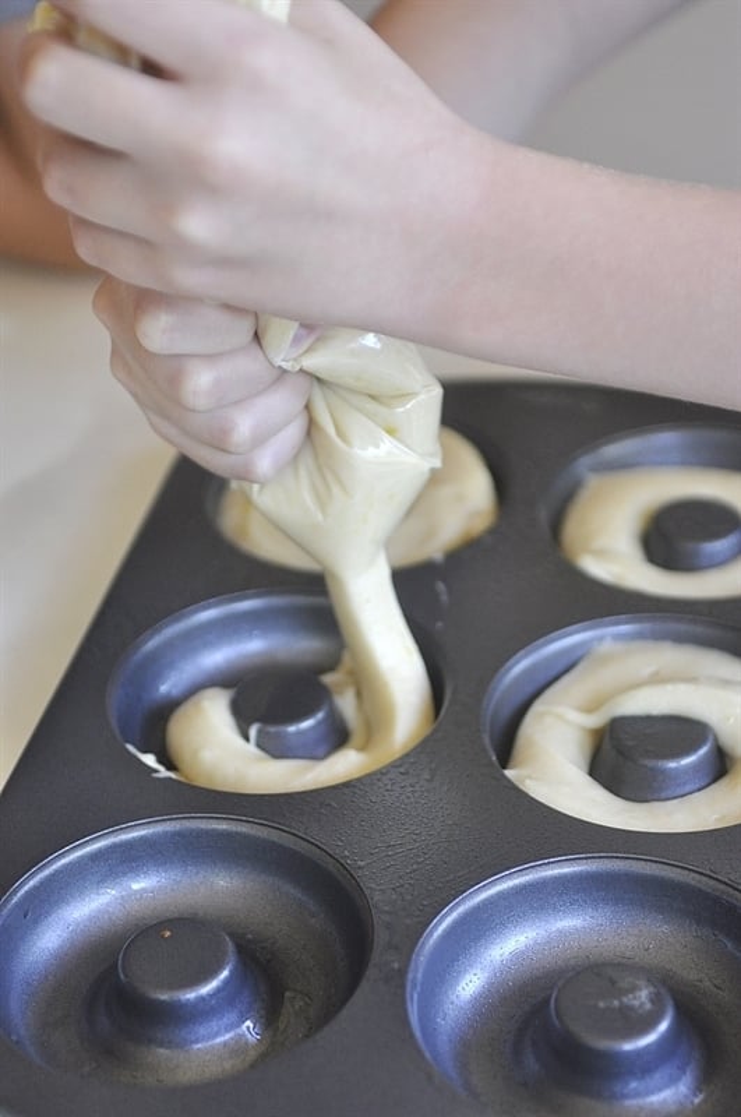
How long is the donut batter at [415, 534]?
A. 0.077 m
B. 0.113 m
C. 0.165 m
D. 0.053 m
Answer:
A. 0.077 m
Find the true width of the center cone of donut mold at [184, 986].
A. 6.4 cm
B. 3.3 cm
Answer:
B. 3.3 cm
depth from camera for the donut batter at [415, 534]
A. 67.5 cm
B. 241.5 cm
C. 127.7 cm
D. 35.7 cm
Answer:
A. 67.5 cm
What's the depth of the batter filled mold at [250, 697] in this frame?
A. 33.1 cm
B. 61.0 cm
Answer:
B. 61.0 cm
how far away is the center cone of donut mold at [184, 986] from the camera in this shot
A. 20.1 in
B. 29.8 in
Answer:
A. 20.1 in
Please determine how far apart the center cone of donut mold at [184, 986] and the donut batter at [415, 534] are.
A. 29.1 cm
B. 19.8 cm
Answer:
B. 19.8 cm
